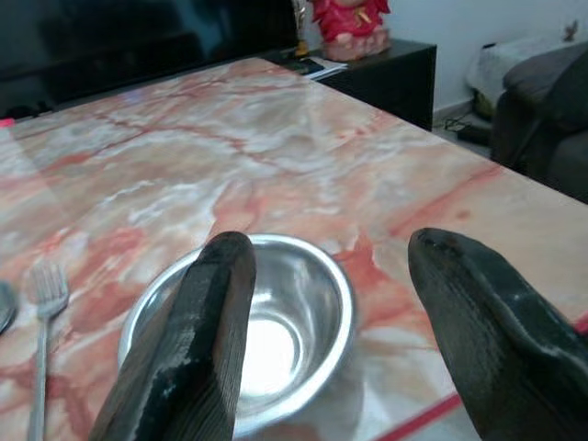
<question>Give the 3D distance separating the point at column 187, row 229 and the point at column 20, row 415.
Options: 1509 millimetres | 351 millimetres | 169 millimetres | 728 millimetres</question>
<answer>169 millimetres</answer>
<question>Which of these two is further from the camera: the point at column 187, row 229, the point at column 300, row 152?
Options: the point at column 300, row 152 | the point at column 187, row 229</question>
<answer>the point at column 300, row 152</answer>
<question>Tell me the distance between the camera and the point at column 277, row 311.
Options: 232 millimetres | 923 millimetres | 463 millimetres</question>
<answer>232 millimetres</answer>
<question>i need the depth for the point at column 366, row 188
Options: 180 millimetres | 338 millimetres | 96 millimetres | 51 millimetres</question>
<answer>338 millimetres</answer>
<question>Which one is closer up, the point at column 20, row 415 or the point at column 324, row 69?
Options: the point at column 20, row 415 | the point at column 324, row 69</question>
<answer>the point at column 20, row 415</answer>
